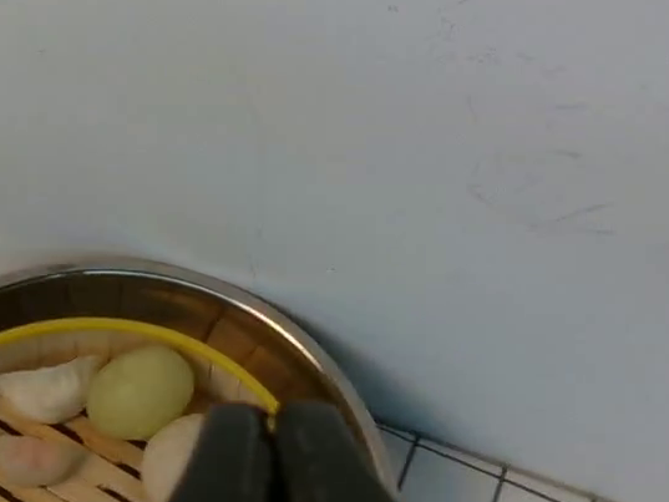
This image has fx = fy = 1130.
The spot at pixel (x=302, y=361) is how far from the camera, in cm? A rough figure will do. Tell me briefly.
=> Relative to the camera, the spot at pixel (x=302, y=361) sits at a depth of 56 centimetres.
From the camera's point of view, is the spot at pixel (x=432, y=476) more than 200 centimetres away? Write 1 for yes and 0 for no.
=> 0
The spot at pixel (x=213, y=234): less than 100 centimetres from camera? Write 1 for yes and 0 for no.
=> 1
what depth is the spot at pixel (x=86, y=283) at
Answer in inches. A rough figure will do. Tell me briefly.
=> In camera coordinates, the spot at pixel (x=86, y=283) has a depth of 23 inches.
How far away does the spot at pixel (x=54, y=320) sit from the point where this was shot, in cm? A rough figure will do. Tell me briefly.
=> The distance between the lens and the spot at pixel (x=54, y=320) is 56 centimetres.
